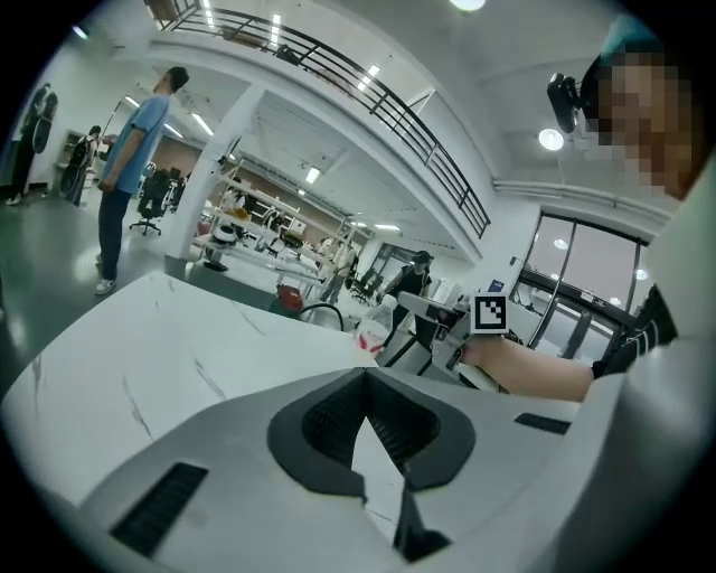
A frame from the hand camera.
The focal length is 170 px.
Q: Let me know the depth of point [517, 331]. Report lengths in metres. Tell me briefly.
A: Relative to the camera, point [517, 331] sits at a depth of 2.821 metres.
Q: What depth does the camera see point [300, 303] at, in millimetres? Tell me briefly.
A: Relative to the camera, point [300, 303] sits at a depth of 1530 millimetres.
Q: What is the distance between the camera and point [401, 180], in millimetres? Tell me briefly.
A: The camera is separated from point [401, 180] by 2291 millimetres.
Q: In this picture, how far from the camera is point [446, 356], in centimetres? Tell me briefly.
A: The camera is separated from point [446, 356] by 26.5 centimetres.
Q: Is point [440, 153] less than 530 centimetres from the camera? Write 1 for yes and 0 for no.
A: 1
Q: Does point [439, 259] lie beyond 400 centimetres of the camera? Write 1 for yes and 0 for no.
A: 1
